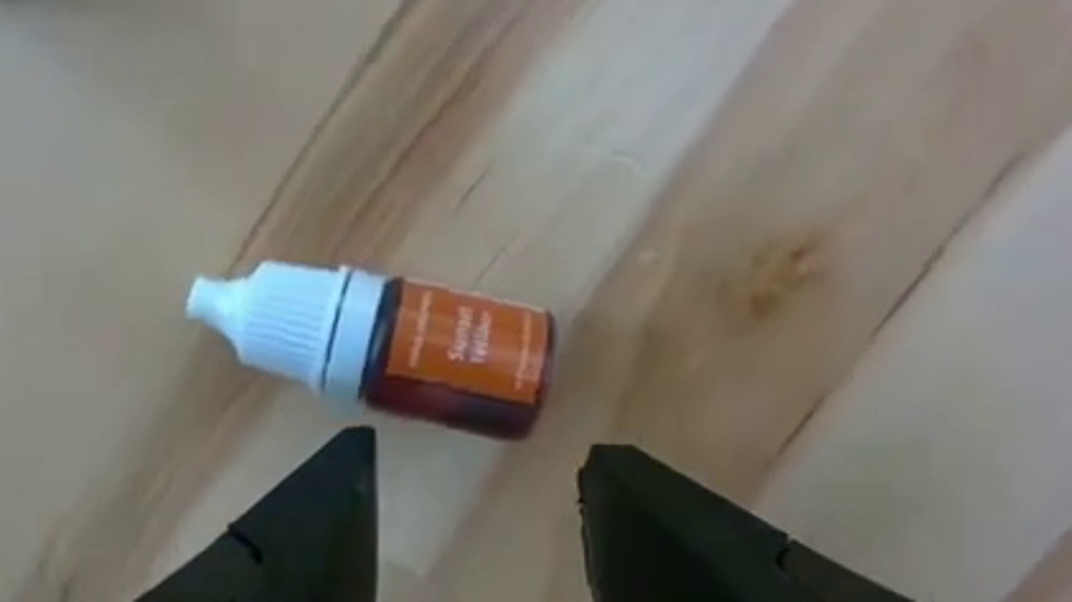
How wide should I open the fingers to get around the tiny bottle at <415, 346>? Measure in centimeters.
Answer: 1.6 centimeters
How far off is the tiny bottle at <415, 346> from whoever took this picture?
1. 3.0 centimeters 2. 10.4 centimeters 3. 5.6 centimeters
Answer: 2. 10.4 centimeters
